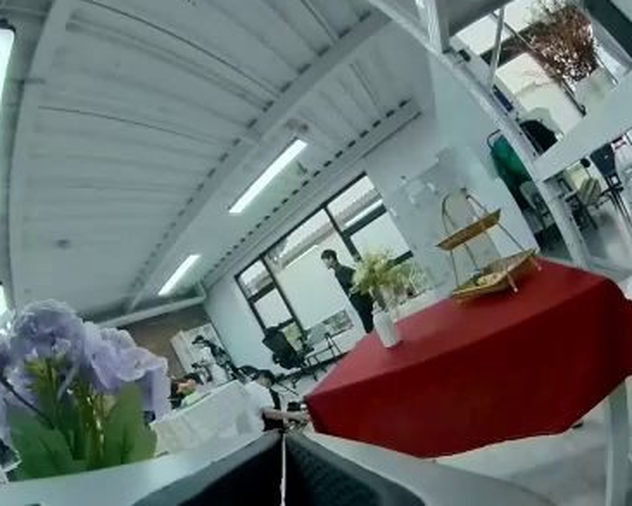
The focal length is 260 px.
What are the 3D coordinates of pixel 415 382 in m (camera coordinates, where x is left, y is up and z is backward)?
(-0.243, -0.297, -0.551)

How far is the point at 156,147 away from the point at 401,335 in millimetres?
2480

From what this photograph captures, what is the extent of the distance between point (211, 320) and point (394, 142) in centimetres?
466.3

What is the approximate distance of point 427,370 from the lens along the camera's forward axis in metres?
0.538

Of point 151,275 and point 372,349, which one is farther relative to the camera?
point 151,275

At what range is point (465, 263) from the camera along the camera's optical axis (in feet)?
10.721

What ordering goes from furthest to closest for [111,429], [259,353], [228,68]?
1. [259,353]
2. [228,68]
3. [111,429]

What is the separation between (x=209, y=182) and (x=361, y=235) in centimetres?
251.8

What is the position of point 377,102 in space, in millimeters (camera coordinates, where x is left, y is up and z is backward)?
(-829, 2015, -3356)

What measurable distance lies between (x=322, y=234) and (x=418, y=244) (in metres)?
1.643

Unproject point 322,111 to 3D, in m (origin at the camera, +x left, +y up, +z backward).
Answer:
(-0.092, 1.670, -2.993)

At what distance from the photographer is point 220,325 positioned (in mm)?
4951

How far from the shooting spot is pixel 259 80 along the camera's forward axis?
2.138 meters

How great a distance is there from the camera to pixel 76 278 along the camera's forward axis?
272.1 cm

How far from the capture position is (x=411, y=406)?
0.553m

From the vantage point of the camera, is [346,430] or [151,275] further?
[151,275]

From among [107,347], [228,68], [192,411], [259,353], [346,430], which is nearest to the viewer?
[107,347]

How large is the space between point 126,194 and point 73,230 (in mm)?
730

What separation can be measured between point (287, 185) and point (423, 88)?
246.2 cm

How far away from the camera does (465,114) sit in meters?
3.307

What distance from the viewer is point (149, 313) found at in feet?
13.563

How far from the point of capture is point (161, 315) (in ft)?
14.368

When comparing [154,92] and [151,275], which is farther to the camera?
[151,275]
